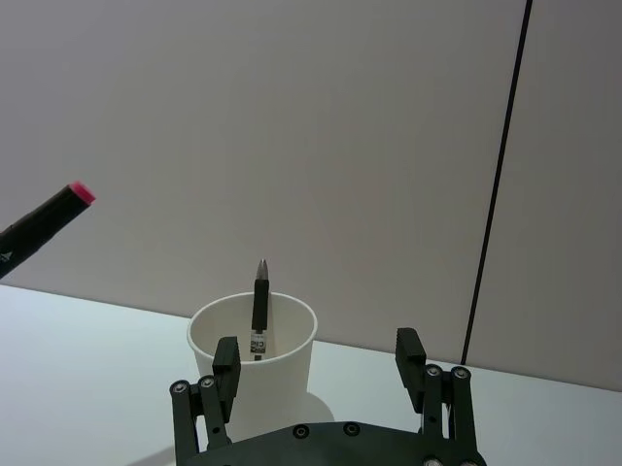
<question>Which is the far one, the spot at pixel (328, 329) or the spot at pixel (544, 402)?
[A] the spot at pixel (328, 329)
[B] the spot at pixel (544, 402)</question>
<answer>[A]</answer>
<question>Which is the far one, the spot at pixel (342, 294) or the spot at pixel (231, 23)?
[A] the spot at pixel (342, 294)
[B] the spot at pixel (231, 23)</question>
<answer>[A]</answer>
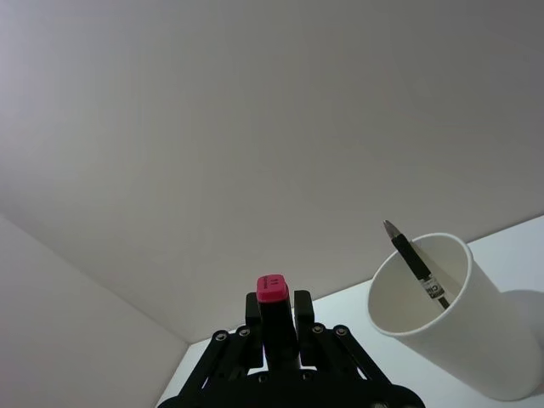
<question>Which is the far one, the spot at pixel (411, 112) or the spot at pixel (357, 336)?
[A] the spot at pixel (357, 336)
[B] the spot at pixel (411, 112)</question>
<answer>[A]</answer>
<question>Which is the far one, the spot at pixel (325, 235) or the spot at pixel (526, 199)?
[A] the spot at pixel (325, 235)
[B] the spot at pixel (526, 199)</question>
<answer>[A]</answer>
